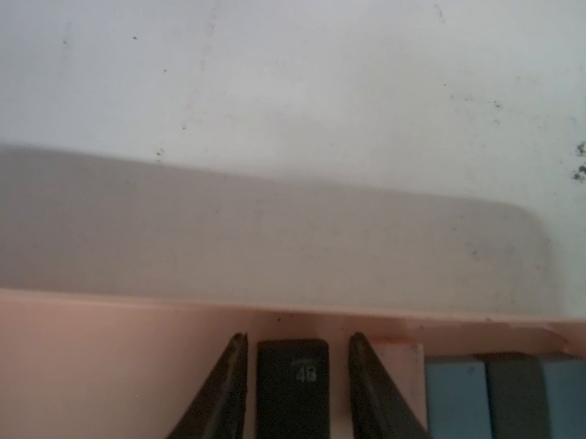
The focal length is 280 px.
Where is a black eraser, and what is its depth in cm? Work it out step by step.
Pixel: (293, 387)
Endpoints: (256, 390), (328, 390)
Span in pixels = 328 − 256 = 72 px
Physical span ≈ 2.3 cm
Distance = focal length × physical span / span in pixels = 280 × 2.3 / 72 = 8.9 cm
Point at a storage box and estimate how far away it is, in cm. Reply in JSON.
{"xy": [72, 374], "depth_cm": 9.1}
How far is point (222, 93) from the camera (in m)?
0.12
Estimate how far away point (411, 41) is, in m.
0.14
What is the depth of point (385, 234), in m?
0.12
